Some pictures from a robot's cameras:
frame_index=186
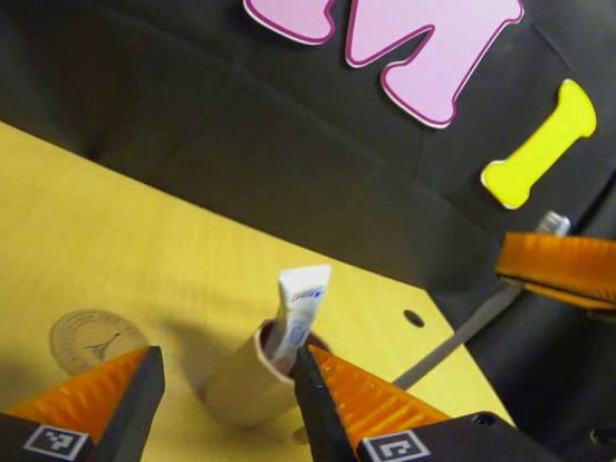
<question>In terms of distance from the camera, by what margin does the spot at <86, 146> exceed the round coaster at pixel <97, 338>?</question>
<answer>About 19.3 centimetres.</answer>
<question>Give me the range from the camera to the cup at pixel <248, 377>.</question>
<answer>Looks like 25.1 centimetres.</answer>
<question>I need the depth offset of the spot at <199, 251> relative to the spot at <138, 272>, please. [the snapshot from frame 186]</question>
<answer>10.4 centimetres.</answer>
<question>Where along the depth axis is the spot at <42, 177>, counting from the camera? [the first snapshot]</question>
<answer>It's 37.3 centimetres away.</answer>
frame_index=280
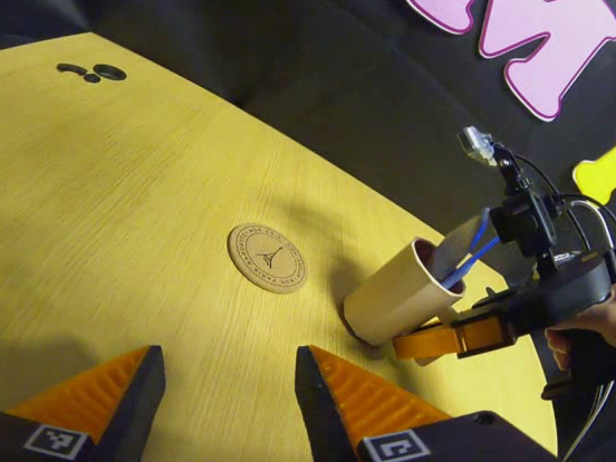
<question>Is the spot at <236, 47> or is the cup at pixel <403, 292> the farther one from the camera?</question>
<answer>The spot at <236, 47> is further.</answer>
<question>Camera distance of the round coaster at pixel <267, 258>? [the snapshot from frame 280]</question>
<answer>I'd say 33.9 centimetres.</answer>
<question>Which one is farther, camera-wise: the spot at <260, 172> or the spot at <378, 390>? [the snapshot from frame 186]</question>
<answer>The farther one is the spot at <260, 172>.</answer>
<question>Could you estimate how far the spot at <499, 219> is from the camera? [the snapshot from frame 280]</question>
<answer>The camera is 31.2 centimetres from the spot at <499, 219>.</answer>
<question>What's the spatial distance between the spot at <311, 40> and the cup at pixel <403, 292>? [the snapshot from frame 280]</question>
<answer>43.0 centimetres</answer>
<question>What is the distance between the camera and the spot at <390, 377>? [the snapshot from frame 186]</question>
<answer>Its depth is about 46.6 centimetres.</answer>
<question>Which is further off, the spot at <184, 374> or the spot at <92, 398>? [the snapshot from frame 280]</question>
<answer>The spot at <184, 374> is the more distant one.</answer>
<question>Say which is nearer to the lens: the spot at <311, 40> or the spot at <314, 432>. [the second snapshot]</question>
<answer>The spot at <314, 432> is closest.</answer>
